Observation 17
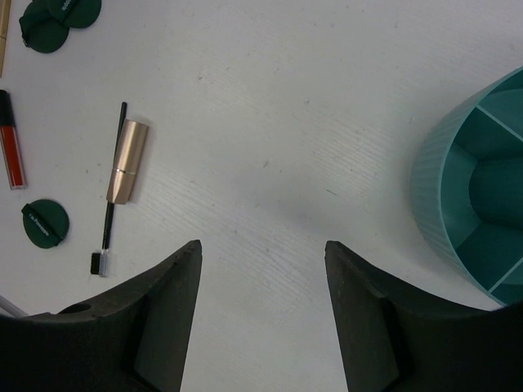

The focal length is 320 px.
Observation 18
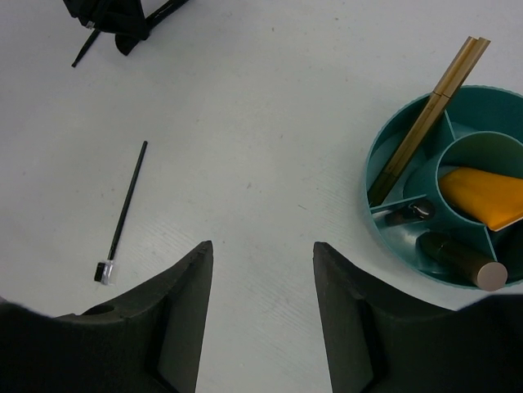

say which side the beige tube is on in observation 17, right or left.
left
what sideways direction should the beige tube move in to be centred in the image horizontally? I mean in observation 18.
left
